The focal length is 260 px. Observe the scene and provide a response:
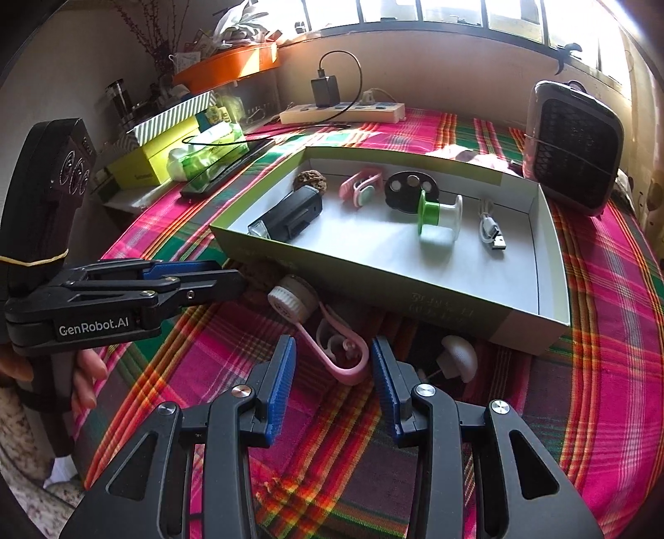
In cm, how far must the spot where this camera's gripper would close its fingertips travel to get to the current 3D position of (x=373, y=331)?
2.8

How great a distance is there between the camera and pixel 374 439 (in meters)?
0.104

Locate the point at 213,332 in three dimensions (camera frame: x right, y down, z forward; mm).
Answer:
(-80, 37, 159)

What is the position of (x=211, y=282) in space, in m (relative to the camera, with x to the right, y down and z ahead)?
(-0.067, 0.002, 0.133)

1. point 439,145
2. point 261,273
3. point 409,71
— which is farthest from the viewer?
point 409,71

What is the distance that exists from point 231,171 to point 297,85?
42.6 cm

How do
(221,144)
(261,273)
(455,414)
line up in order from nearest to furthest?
(455,414)
(261,273)
(221,144)

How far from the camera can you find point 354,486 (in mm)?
90

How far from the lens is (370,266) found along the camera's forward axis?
12.2 cm

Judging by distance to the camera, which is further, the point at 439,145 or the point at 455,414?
the point at 439,145

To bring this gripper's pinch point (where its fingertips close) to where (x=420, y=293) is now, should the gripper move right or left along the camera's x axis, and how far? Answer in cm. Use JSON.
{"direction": "right", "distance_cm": 4.3}

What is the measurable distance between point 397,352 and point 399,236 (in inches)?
3.59

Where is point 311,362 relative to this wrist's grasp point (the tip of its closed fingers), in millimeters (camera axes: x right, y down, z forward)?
(-12, 10, 7)

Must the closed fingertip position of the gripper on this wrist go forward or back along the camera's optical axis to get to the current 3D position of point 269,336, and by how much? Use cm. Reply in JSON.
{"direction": "forward", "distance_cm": 2.2}

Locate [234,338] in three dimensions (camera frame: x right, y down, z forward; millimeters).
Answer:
(-61, 39, 154)

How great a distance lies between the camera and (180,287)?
11.6 cm

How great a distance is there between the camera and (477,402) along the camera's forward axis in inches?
4.10

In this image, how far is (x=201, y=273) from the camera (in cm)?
13.2

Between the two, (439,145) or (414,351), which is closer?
(414,351)

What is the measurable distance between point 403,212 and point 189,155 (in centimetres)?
35.1

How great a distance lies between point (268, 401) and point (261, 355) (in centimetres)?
7.3

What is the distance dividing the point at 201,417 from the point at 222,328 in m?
0.099

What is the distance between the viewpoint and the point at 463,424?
6.3cm

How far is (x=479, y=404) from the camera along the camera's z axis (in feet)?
0.338

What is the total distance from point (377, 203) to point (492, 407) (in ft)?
0.616

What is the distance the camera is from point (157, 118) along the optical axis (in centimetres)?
30.7

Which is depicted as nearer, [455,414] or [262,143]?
[455,414]
